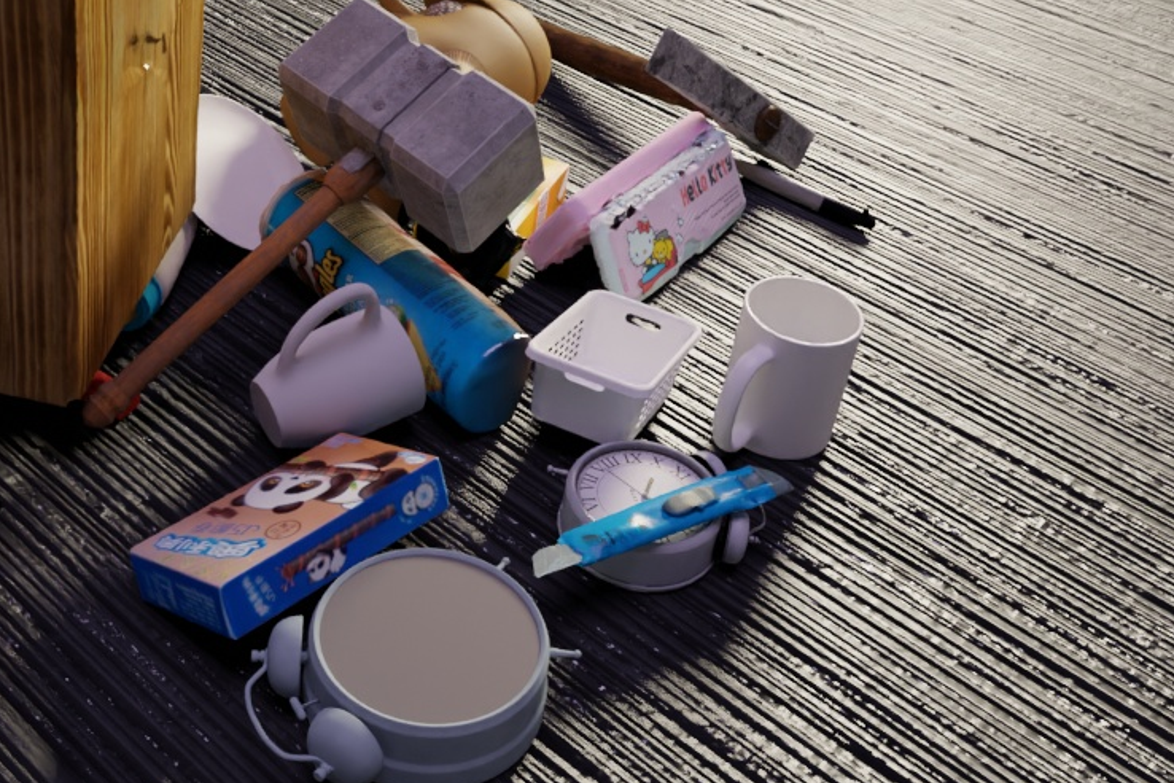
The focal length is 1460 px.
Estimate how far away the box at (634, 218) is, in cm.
109.1
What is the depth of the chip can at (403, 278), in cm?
96.8
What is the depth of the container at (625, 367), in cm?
92.0
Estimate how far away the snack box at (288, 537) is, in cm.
78.4
